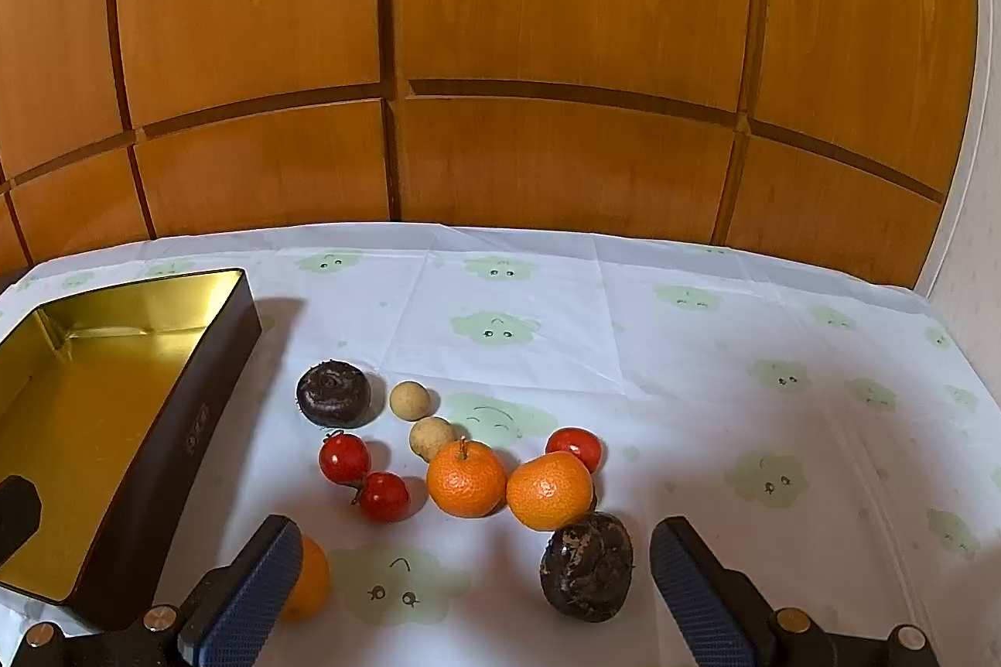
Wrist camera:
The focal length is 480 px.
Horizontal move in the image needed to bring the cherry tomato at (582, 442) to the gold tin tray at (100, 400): left.
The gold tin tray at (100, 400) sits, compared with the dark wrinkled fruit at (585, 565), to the left in the photo.
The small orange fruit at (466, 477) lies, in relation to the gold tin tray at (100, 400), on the right side of it in the image.
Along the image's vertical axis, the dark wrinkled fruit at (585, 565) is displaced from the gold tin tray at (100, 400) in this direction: down.
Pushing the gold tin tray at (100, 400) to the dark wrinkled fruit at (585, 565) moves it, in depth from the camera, closer
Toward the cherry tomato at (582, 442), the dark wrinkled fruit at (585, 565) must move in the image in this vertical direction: up.
